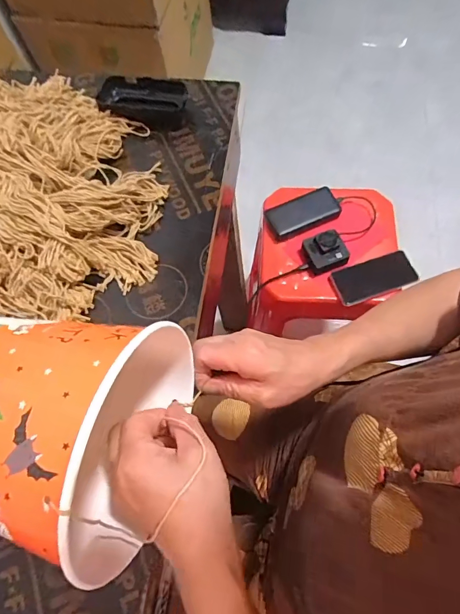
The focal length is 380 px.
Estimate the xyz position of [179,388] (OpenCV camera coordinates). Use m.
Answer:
(-0.043, 0.073, 0.338)

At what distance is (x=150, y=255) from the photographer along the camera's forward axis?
1.342ft

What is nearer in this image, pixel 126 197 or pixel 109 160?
pixel 126 197

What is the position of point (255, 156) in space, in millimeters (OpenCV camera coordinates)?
(118, -625, 1606)

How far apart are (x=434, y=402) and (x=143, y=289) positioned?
0.28m

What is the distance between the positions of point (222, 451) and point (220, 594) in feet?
0.93

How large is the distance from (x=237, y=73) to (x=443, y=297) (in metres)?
1.90

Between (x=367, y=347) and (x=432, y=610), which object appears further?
(x=367, y=347)

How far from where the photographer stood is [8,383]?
218 mm

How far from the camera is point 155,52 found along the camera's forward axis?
1184mm

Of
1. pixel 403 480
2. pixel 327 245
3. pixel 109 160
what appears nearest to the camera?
pixel 403 480

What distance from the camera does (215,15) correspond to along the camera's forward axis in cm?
167.3

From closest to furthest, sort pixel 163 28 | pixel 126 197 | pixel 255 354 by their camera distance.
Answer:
pixel 255 354 → pixel 126 197 → pixel 163 28

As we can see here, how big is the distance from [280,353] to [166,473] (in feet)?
0.45

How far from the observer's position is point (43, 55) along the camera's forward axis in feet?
3.98

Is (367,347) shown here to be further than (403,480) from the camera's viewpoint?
Yes

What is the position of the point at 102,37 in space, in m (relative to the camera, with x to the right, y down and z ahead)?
(-0.362, -0.777, 1.147)

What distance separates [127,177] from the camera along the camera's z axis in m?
0.43

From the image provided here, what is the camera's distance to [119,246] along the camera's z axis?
1.339 ft

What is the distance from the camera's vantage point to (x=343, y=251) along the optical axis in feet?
2.48

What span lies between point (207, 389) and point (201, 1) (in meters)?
1.37

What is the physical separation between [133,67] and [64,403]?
1.33 meters

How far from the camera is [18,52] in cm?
120.7
